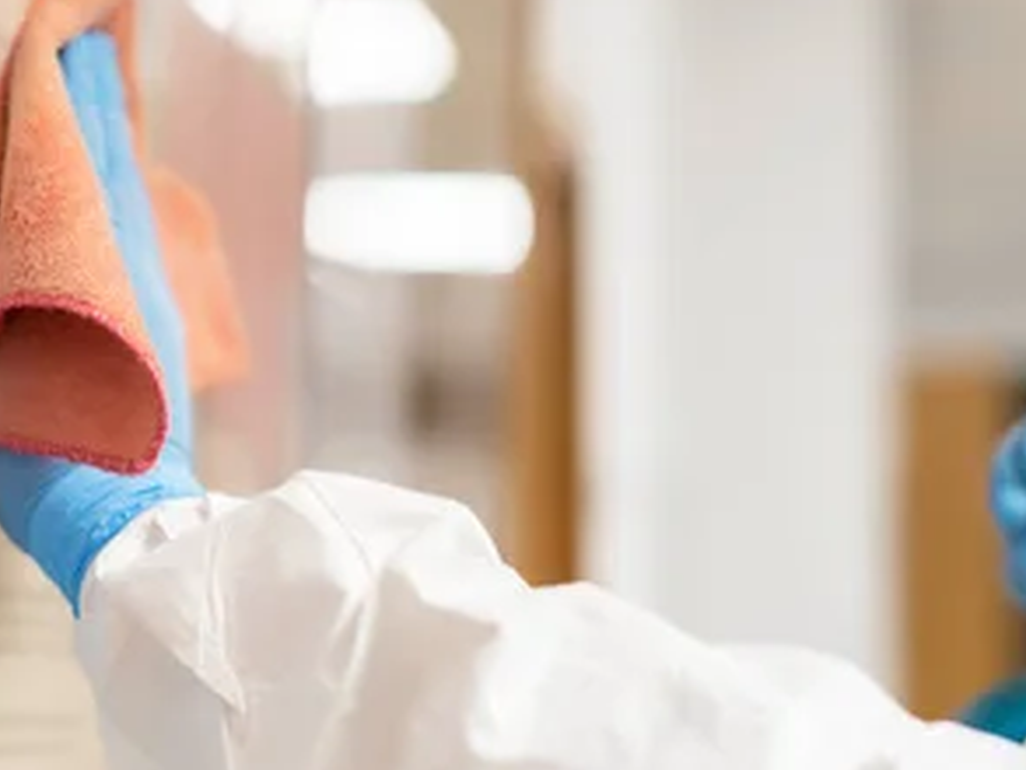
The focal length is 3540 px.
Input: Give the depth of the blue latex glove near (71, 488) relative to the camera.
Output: 43.4 inches
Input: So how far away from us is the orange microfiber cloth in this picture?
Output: 42.4 inches
